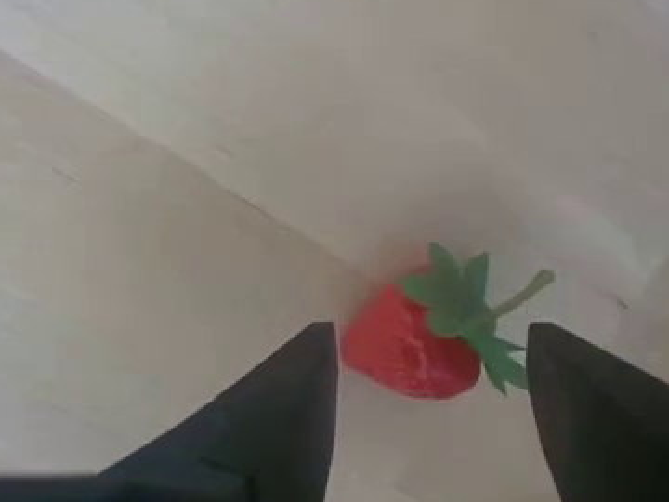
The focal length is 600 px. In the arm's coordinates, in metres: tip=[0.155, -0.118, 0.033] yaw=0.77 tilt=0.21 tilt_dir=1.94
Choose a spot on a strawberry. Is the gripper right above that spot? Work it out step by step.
Strawberry: at (422, 343)
Going straight down, the gripper lands at: (417, 320)
Gap right in the picture ~ 0.002 m
Gap up in the picture ~ -0.006 m
Picture right, in the arm's axes = (cos(yaw), sin(yaw)) = (cos(0.77), sin(0.77)) = (0.718, 0.696)
Picture up, in the arm's axes = (-sin(yaw), cos(yaw)) = (-0.696, 0.718)
Move = gap right * picture right + gap up * picture up = 0.002 * (0.718, 0.696) + (-0.006) * (-0.696, 0.718) = (0.006, -0.003) m
Target = tip + move = (0.155, -0.118) + (0.006, -0.003) = (0.161, -0.121) m
Length of the move = sqrt(0.006**2 + (-0.003)**2) = 0.007 m
Lined up (within 0.02 m)? 0.007 < 0.02, so yes
